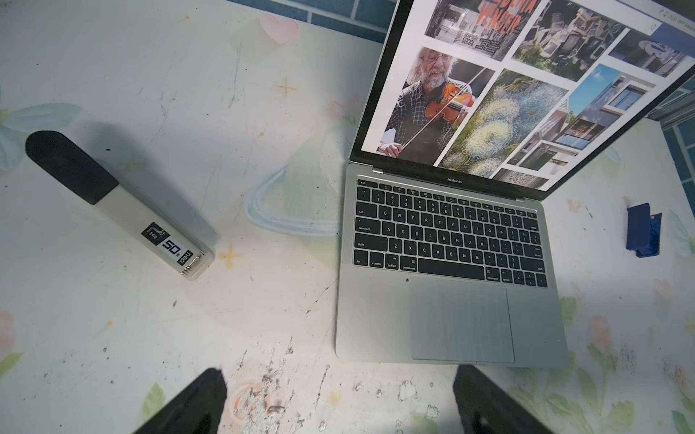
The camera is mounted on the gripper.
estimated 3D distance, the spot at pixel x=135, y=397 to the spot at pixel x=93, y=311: 8.1cm
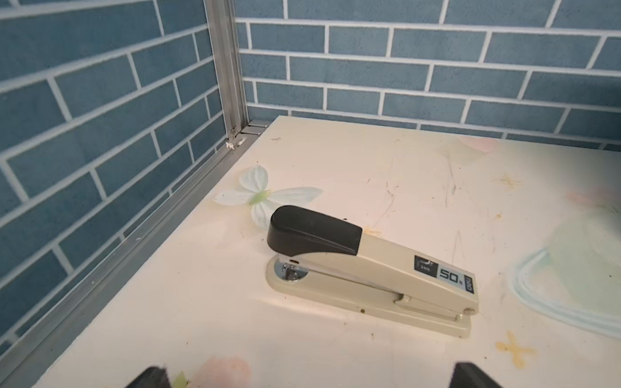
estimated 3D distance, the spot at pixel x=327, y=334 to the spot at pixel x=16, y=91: 28.3cm
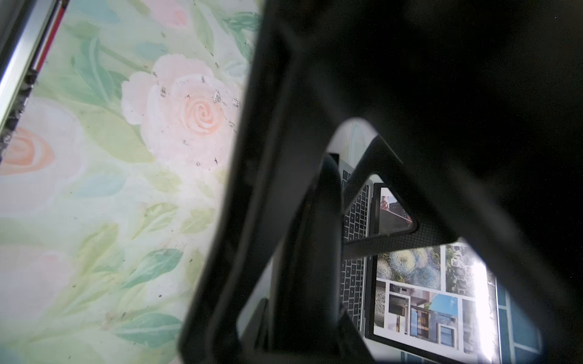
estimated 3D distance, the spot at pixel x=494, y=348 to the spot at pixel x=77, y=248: 53.9cm
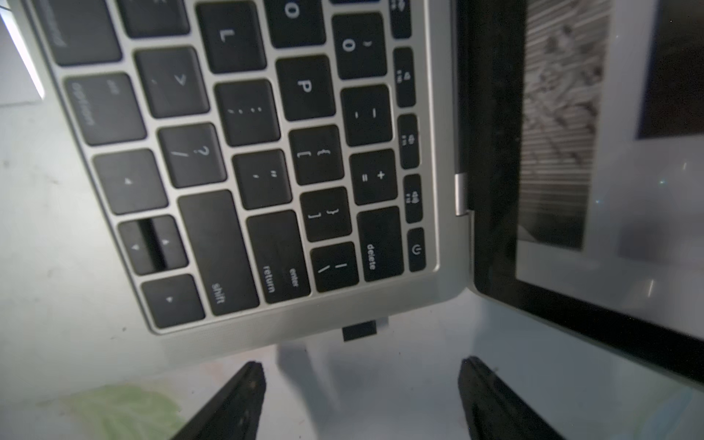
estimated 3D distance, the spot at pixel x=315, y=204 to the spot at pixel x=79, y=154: 7.0cm
